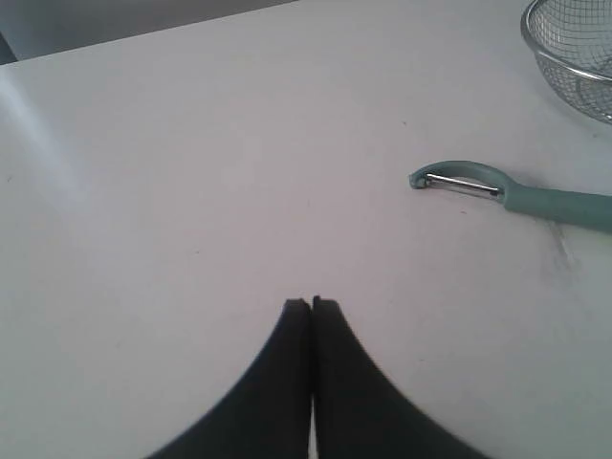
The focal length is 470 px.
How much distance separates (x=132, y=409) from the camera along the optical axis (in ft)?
0.785

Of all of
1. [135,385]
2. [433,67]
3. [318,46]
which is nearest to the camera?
[135,385]

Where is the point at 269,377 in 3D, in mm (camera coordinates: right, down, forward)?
(-6, 29, 80)

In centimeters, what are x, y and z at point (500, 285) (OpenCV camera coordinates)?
(10.8, 4.3, 26.2)

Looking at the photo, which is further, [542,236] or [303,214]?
[303,214]

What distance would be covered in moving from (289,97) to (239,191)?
147 mm

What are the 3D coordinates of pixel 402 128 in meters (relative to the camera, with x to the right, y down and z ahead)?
(0.082, -0.066, 0.392)

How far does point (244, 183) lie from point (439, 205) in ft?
0.489

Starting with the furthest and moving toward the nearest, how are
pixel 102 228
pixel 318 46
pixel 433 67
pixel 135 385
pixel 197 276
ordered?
pixel 318 46 > pixel 433 67 > pixel 102 228 > pixel 197 276 > pixel 135 385

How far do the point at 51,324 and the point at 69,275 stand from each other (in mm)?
40

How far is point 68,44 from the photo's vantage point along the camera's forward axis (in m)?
0.872

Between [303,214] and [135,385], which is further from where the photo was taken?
[303,214]

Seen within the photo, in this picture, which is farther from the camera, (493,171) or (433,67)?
(433,67)

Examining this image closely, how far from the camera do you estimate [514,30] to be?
49.2cm

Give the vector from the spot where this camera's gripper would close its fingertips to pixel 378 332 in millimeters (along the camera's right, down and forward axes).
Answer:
(38, 34, 131)

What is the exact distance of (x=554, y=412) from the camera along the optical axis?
0.208 metres

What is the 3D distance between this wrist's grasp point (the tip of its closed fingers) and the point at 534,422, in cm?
14.4

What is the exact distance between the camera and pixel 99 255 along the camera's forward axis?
0.331 meters

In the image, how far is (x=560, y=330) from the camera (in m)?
0.236

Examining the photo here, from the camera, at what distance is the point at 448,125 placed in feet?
1.261

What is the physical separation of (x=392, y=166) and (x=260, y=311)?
0.154 m

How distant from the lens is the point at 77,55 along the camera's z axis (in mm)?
651

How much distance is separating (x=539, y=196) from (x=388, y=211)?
92mm

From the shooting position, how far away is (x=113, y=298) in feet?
0.981

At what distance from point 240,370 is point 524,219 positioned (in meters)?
0.194

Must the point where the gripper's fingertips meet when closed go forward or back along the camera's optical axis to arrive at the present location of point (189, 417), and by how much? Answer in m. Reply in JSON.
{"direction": "forward", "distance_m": 0.111}

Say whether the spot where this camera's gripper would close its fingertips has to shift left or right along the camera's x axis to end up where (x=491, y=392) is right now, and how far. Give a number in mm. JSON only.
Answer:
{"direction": "right", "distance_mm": 84}
